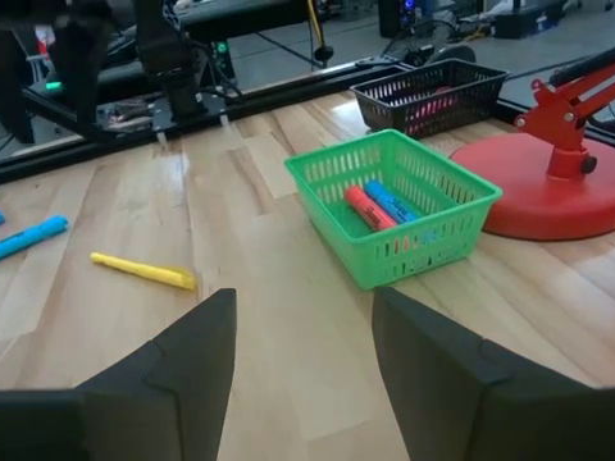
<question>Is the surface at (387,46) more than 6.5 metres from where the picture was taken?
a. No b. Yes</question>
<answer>a.</answer>
